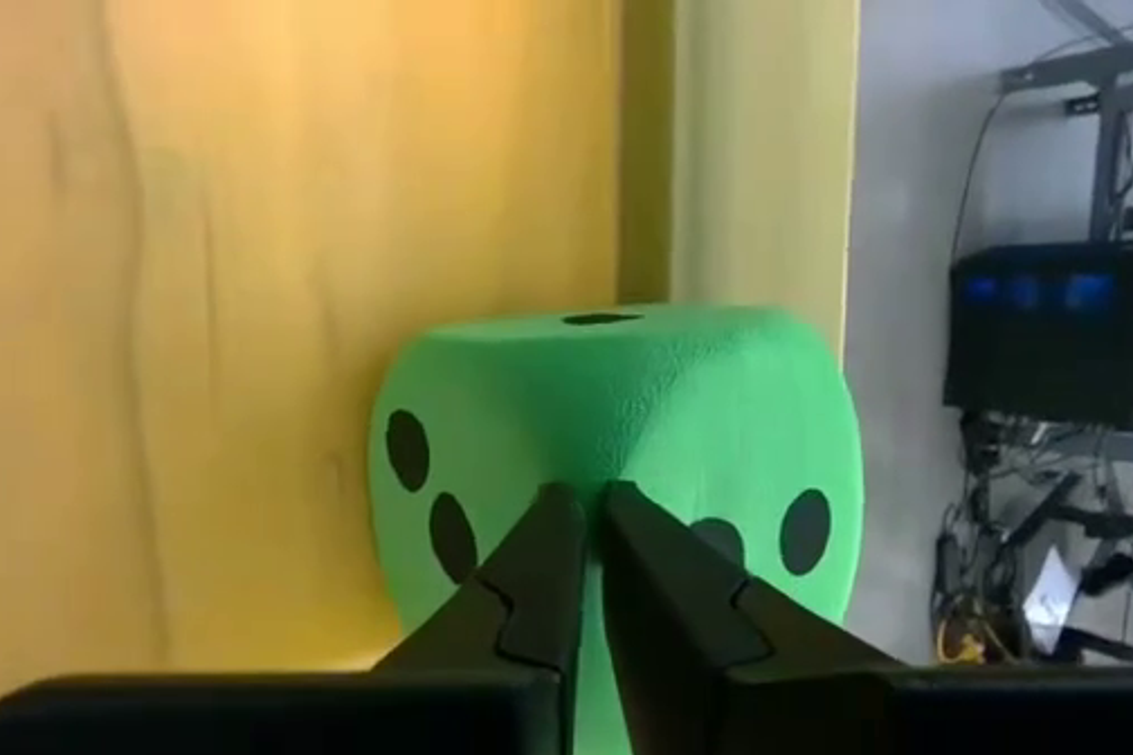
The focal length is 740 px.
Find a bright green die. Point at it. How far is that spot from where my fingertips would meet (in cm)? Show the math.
Where the fingertips would meet: at (607, 527), depth ≈ 10.9 cm
Bright green die: at (684, 401), depth ≈ 11.7 cm
Ahead = object depth − fingertip depth = 11.7 − 10.9 = 0.8 cm
Right of the fingertips ≈ 1.3 cm
Down from the fingertips ≈ -1.9 cm
Distance = √(ahead² + right² + down²) = √(0.8² + 1.3² + (-1.9)²) = 2.4 cm
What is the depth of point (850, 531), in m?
0.144
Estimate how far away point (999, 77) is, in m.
2.311
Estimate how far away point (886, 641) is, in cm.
222.1
